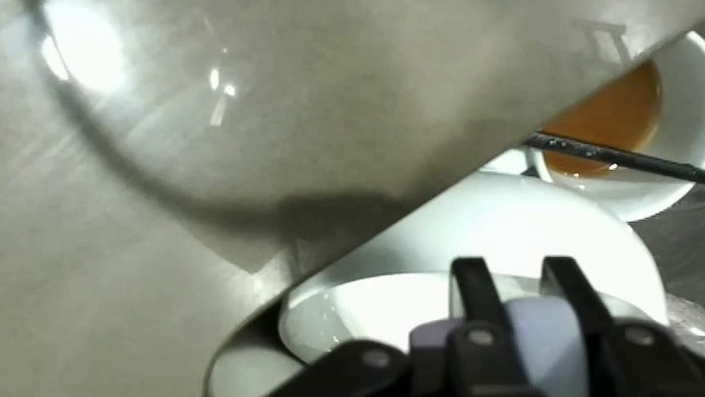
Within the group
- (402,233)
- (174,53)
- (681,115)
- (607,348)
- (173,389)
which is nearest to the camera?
(607,348)

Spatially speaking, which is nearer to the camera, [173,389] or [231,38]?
[231,38]

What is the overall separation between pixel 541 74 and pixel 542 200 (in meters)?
0.093

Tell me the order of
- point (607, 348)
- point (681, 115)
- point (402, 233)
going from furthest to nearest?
point (681, 115), point (402, 233), point (607, 348)

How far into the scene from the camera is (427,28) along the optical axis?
17.2 centimetres

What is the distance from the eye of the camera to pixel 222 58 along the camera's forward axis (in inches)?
6.64

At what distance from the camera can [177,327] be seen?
186mm

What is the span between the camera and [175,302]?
184 mm

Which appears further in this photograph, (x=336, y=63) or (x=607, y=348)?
(x=336, y=63)

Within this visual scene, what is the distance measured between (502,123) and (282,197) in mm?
56

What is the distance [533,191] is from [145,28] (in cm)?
15.3

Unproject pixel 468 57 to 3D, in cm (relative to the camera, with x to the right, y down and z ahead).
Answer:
(2.7, -3.3, 17.5)

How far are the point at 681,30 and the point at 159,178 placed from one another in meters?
0.130

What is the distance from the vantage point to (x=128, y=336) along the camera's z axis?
0.606 ft

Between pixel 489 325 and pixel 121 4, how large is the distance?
0.338ft

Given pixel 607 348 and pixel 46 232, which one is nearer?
pixel 607 348

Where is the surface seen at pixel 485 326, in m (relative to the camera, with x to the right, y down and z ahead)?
(0.023, 0.022, 0.127)

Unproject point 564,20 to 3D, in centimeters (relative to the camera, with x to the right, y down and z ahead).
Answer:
(5.0, -4.2, 17.5)

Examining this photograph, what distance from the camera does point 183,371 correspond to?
0.189 m

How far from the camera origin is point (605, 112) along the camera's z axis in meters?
0.357

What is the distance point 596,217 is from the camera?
0.267 m

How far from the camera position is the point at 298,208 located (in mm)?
180
